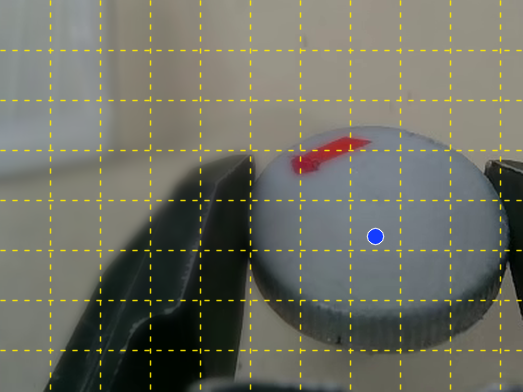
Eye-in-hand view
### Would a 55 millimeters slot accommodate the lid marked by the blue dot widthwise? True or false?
True.

